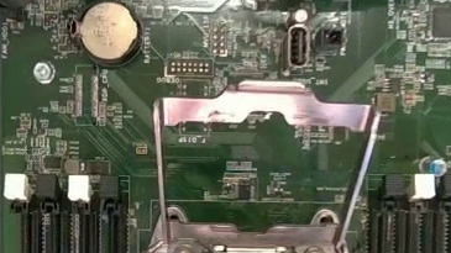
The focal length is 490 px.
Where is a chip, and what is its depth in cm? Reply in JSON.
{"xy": [447, 17], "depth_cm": 18.0}
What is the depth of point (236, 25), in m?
0.177
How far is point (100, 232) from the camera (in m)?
0.174
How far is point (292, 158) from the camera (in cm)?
17.9
